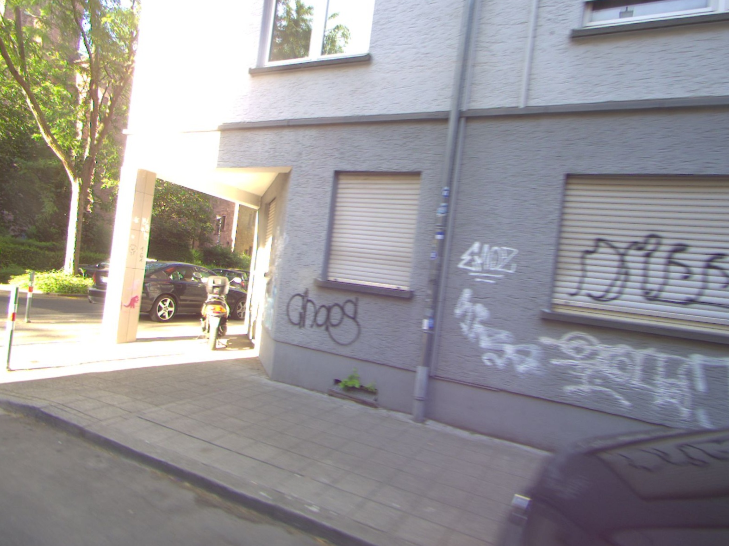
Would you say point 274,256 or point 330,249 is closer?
point 330,249

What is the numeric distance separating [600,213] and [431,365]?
90.4 inches

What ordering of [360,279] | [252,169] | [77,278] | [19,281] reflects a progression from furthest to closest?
[77,278] > [19,281] > [252,169] > [360,279]

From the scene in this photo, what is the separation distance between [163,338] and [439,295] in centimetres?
575

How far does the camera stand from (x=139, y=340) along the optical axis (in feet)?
26.3

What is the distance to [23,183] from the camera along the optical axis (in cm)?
2002

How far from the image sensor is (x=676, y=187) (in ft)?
14.3

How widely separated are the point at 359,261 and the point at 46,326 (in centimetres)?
670

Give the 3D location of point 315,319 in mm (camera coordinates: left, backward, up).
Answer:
(621, -5794, -568)

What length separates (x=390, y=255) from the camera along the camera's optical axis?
5.53 metres

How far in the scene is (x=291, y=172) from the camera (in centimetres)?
616

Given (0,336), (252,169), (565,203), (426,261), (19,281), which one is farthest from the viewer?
(19,281)

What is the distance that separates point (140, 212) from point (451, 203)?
17.5 ft

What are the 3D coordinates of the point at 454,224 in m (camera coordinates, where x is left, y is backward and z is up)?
(-0.99, -5.08, 0.51)

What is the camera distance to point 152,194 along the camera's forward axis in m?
7.78

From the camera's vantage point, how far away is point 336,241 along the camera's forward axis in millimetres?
5862

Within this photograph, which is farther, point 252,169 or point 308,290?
point 252,169

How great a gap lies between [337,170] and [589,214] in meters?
2.95

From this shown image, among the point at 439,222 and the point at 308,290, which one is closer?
the point at 439,222

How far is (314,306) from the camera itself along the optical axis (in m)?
5.84

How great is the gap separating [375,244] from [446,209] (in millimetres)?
1014

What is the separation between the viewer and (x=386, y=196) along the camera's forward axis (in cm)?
562

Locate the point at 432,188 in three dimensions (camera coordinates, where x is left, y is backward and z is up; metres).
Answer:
(-0.77, -5.24, 0.92)
